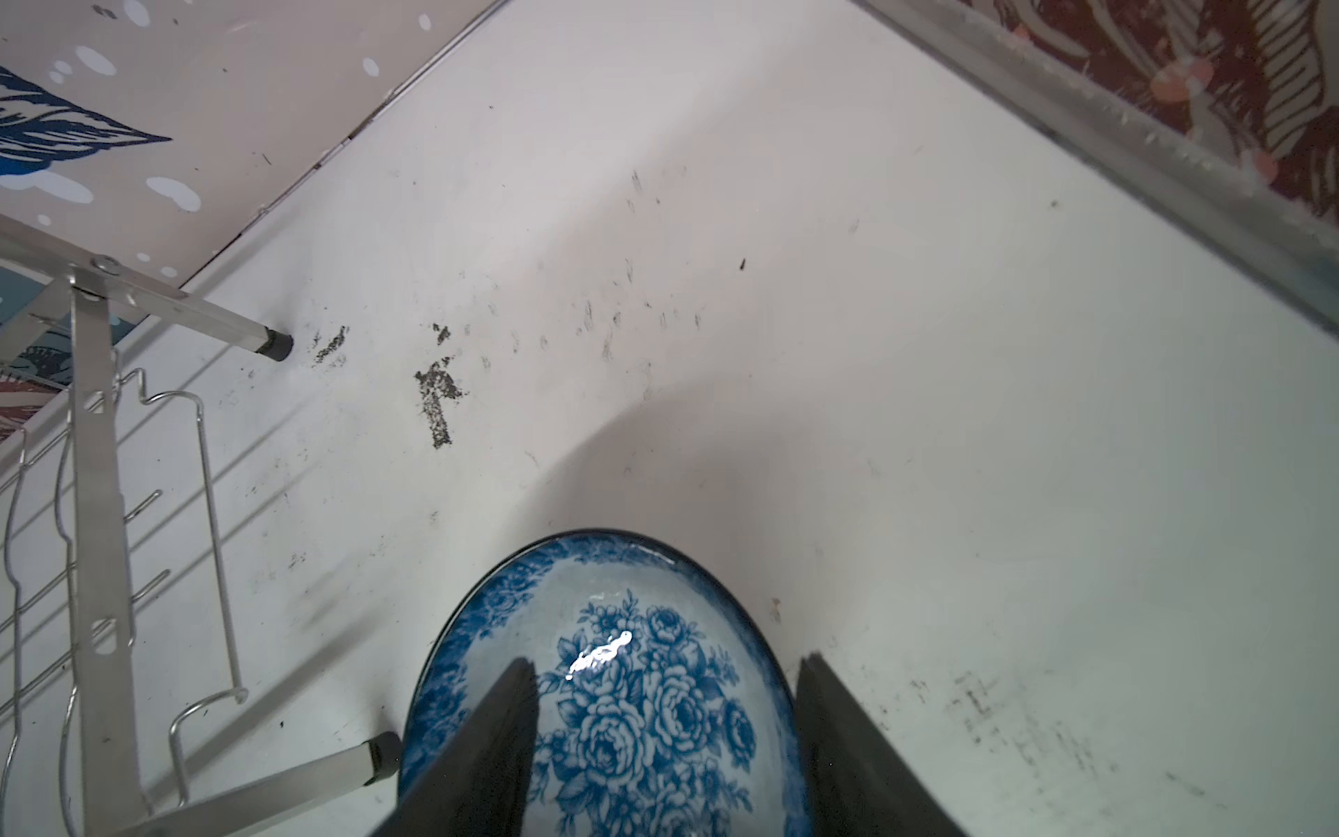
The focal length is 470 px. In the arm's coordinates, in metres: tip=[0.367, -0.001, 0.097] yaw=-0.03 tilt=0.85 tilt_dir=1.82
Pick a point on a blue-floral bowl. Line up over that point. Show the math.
Blue-floral bowl: pixel (667, 751)
Going straight down, the gripper lands at: (720, 645)
Gap right in the image ≈ -0.021 m
Gap up in the image ≈ -0.032 m
Image right, in the arm's axes = (cos(yaw), sin(yaw)) = (cos(-0.03), sin(-0.03)) = (1.000, -0.030)
Image up, in the arm's axes = (-sin(yaw), cos(yaw)) = (0.030, 1.000)
Move = gap right × image right + gap up × image up = -0.021 × (1.000, -0.030) + (-0.032) × (0.030, 1.000) = (-0.022, -0.031) m
Goal = tip + move = (0.367, -0.001) + (-0.022, -0.031) = (0.345, -0.032) m
Length of the move = √((-0.022)² + (-0.031)²) = 0.038 m
Lined up before the move (within 0.02 m)? 0.038 ≥ 0.02, so no
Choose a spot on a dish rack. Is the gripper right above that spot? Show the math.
Dish rack: pixel (114, 745)
Going straight down, the gripper lands at: (720, 645)
Gap right in the image ≈ -0.170 m
Gap up in the image ≈ -0.024 m
Image right, in the arm's axes = (cos(yaw), sin(yaw)) = (cos(-0.03), sin(-0.03)) = (1.000, -0.030)
Image up, in the arm's axes = (-sin(yaw), cos(yaw)) = (0.030, 1.000)
Move = gap right × image right + gap up × image up = -0.170 × (1.000, -0.030) + (-0.024) × (0.030, 1.000) = (-0.171, -0.019) m
Goal = tip + move = (0.367, -0.001) + (-0.171, -0.019) = (0.196, -0.020) m
Length of the move = √((-0.171)² + (-0.019)²) = 0.172 m
Lined up (within 0.02 m)? 0.172 ≥ 0.02, so no
